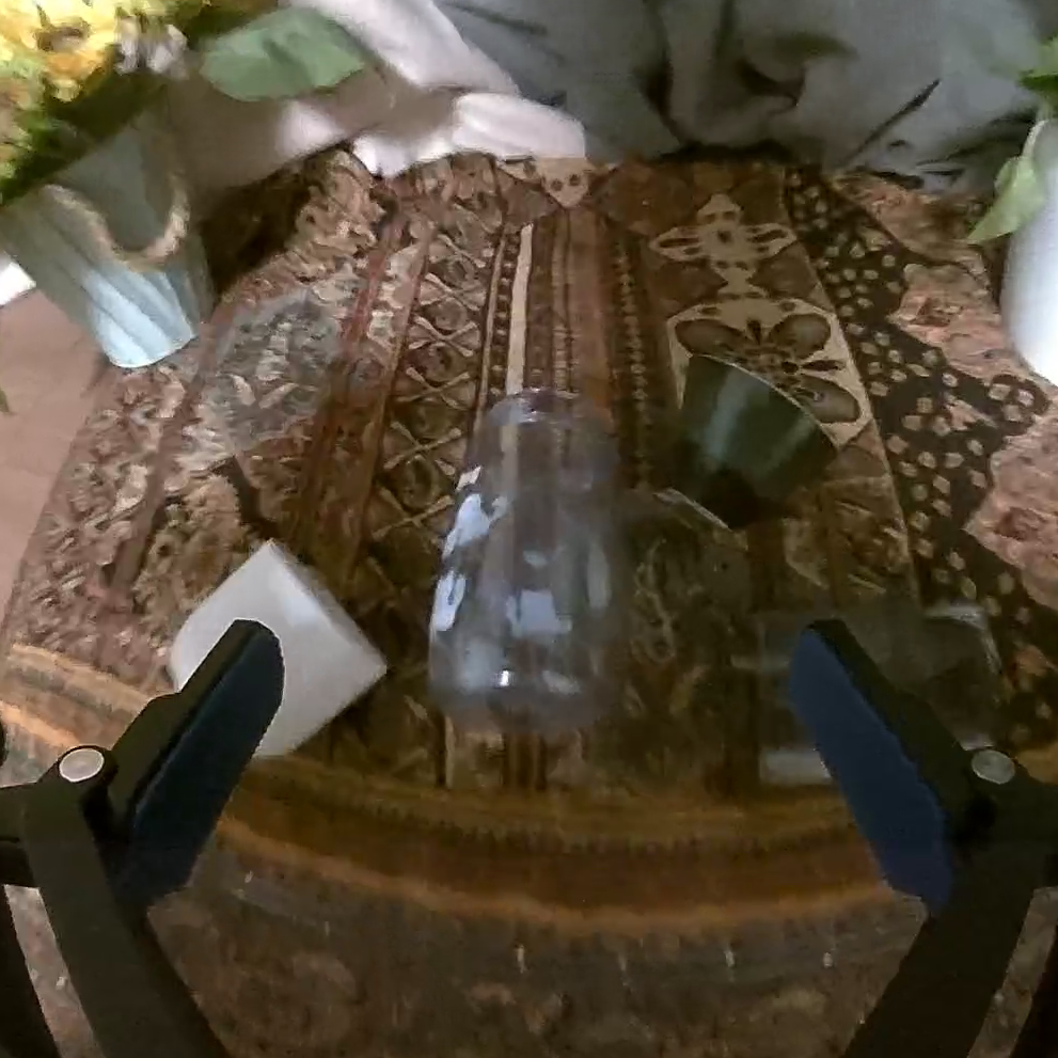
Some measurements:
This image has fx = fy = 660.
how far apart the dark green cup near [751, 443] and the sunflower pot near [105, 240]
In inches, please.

About 13.8 inches.

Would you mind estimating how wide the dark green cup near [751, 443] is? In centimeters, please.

About 5.9 centimeters.

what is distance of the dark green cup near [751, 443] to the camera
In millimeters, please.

About 251 millimeters.

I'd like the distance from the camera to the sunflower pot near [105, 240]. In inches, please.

About 11.9 inches.

